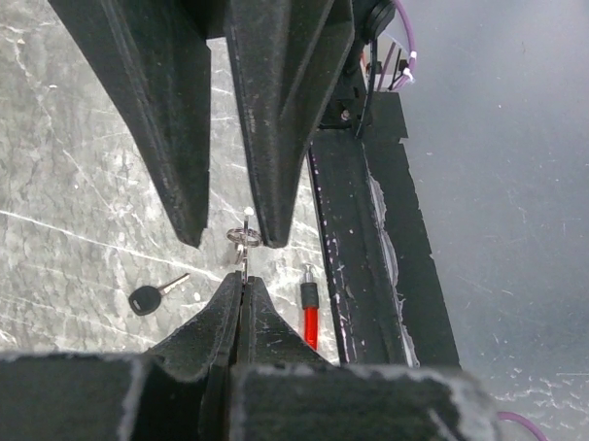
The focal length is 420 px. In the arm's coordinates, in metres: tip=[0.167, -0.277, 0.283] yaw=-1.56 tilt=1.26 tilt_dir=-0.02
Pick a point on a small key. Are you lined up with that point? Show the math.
Small key: at (146, 296)
Going straight down, the gripper lands at: (228, 355)
Error right in the picture ≈ -0.081 m
Error up in the picture ≈ 0.053 m
Picture right, in the arm's axes = (cos(yaw), sin(yaw)) = (cos(-1.56), sin(-1.56)) = (0.011, -1.000)
Picture up, in the arm's axes = (-sin(yaw), cos(yaw)) = (1.000, 0.011)
Move = error right · picture right + error up · picture up = -0.081 · (0.011, -1.000) + 0.053 · (1.000, 0.011) = (0.052, 0.082) m
Target = tip + move = (0.167, -0.277) + (0.052, 0.082) = (0.219, -0.195) m
Distance to move = √(0.052² + 0.082²) = 0.097 m
Lined up (within 0.02 m)? 0.097 ≥ 0.02, so no
